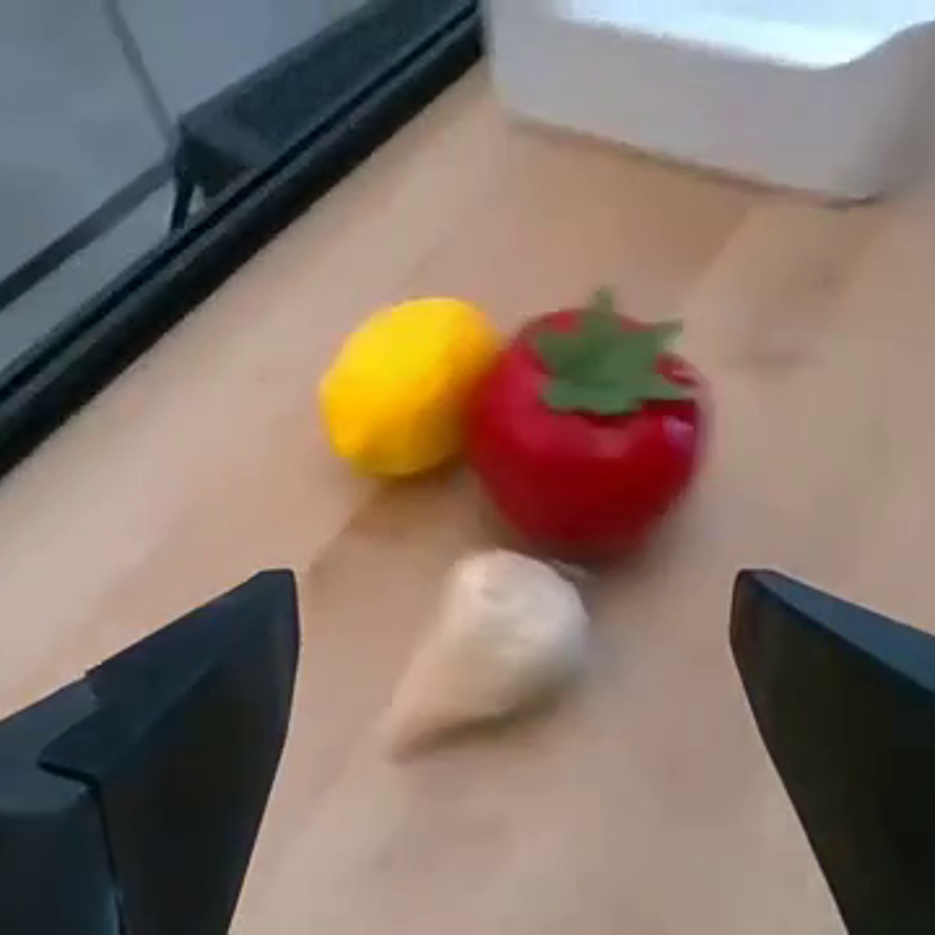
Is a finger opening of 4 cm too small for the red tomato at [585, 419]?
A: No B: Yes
B
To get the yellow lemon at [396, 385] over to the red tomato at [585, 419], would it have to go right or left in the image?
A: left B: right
B
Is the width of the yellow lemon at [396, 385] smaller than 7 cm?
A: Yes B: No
A
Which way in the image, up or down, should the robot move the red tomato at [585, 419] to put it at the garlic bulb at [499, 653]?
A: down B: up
A
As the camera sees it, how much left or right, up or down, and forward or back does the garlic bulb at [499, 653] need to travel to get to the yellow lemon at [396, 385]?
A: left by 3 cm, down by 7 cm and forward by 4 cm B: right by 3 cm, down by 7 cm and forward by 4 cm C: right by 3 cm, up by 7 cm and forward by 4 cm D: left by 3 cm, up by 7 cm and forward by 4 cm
D
